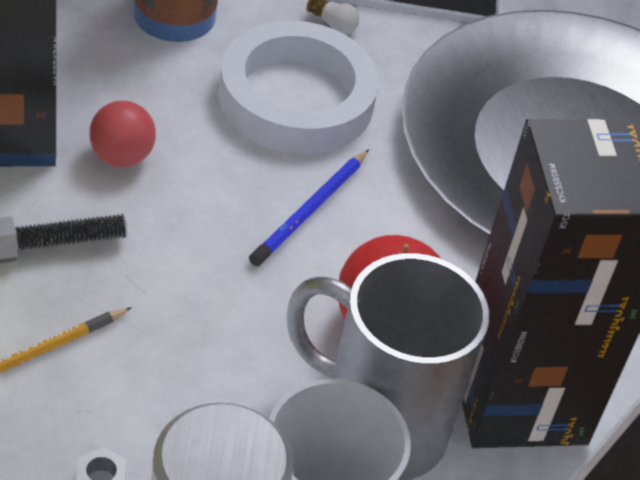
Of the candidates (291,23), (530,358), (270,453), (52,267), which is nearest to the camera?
(270,453)

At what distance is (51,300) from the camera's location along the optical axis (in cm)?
92.3

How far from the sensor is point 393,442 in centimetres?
80.7

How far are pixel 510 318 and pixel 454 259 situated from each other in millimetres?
176

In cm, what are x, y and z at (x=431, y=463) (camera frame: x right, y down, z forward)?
(6.3, 12.6, 87.0)

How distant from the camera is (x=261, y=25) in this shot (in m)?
1.078

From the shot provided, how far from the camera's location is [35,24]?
90.5 centimetres

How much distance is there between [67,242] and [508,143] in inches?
12.35

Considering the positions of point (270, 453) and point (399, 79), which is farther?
point (399, 79)

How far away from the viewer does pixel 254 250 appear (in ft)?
3.151

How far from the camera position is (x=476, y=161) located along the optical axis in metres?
1.042

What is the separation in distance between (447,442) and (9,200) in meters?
0.317

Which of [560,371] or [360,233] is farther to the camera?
[360,233]

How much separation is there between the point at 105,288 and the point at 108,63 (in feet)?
0.661

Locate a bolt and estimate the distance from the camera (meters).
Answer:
[57,233], 0.937 meters

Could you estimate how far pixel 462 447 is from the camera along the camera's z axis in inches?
35.06

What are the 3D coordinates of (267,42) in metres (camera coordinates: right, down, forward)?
(-0.036, -0.137, 1.070)

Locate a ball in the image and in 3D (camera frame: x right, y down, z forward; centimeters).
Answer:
(122,133), at (-12.4, -6.7, 97.2)

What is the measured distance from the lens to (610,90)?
111.0 cm
